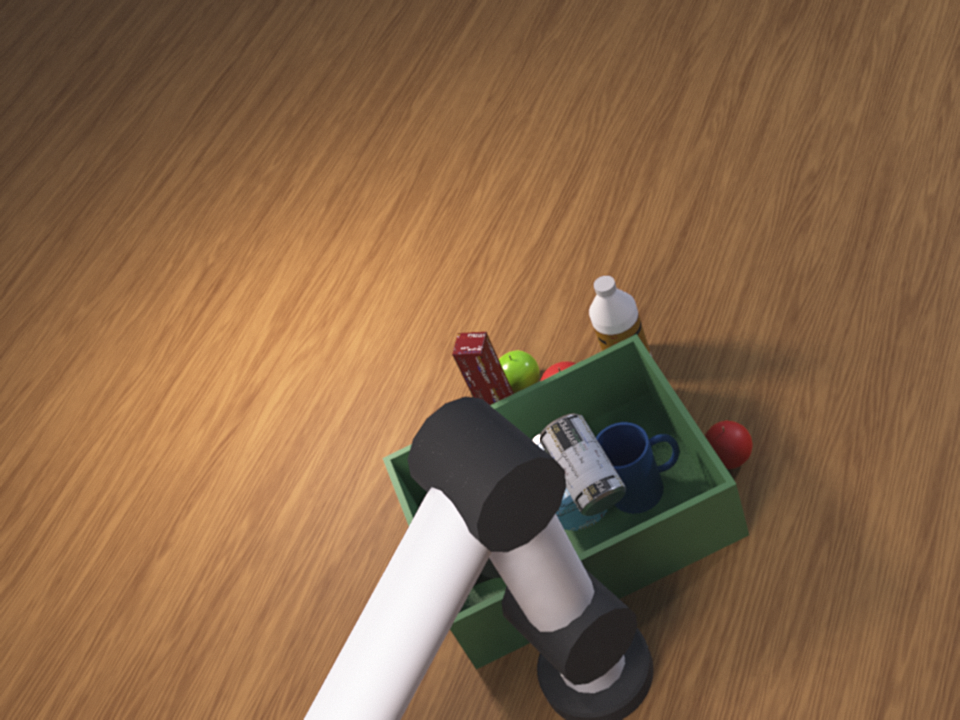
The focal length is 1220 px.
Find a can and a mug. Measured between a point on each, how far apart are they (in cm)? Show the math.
Can: pixel (583, 464), depth ≈ 155.7 cm
Mug: pixel (639, 472), depth ≈ 161.3 cm
Difference in the image plane ≈ 8.0 cm
Depth difference = 161.3 − 155.7 = 5.6 cm
Total distance = √(difference in the image plane² + depth difference²) = √(8.0² + 5.6²) = 9.8 cm
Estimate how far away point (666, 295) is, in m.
1.926
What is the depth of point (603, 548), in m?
1.516
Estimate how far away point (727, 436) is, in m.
1.643
